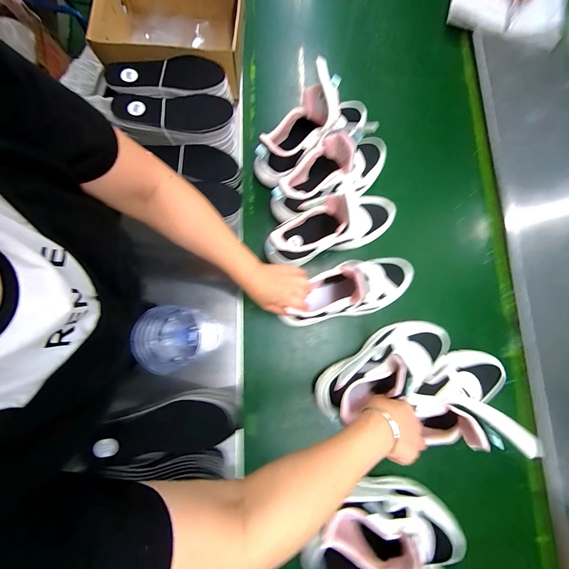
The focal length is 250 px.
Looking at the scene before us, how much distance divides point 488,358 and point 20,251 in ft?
2.056

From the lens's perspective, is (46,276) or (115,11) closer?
(46,276)

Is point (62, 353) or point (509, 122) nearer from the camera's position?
point (62, 353)

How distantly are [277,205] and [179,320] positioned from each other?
0.960 feet

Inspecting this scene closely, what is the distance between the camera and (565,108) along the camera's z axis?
0.555 metres

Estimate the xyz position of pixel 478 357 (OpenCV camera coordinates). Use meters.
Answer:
(0.353, 0.132, 0.447)

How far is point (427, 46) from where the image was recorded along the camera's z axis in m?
0.644

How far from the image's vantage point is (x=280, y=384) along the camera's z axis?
1.595 feet

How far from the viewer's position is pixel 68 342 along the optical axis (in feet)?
0.629

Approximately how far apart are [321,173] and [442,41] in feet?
1.644

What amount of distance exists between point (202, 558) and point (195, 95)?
2.036ft

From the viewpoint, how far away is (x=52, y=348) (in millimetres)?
182

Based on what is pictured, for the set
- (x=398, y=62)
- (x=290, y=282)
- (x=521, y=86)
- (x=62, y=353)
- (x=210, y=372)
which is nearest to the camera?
(x=62, y=353)

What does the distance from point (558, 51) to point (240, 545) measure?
108.4 cm

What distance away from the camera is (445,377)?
0.425 meters

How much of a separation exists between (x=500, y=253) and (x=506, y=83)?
0.426 meters

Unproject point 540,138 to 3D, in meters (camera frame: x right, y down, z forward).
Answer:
(0.604, -0.343, 0.579)

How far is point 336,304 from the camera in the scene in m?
0.416

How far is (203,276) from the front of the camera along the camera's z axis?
650 mm

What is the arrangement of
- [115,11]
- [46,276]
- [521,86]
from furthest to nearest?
[521,86], [115,11], [46,276]

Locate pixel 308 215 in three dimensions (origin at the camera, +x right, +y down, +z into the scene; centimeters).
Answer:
(4.3, -12.4, 43.9)

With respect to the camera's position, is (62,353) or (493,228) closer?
(62,353)

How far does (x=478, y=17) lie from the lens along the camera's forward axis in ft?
1.980
